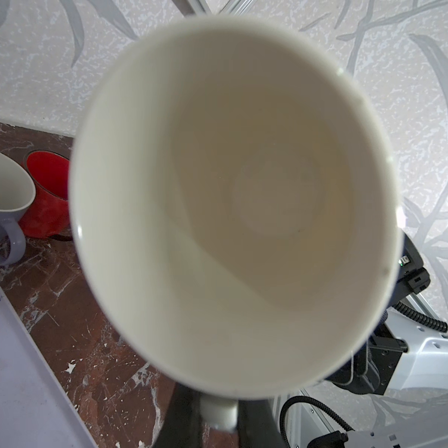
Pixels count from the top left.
Coming at the red cup from the side opposite the handle: is that the left or right in the camera image?
left
If the handle and the red cup swapped places, would the handle end up farther left in the picture?
yes
If this scene were split into depth-ordered layers for compositing, would the layer for the handle sit below the layer for the red cup?
no
Calling sorted(objects, key=lambda o: o.y) on pixel coordinates with y pointing down, which is last, the handle or the red cup?
the handle
Making a collage where they overlap and the real depth order is kept, which of the red cup or the handle goes in front?
the handle
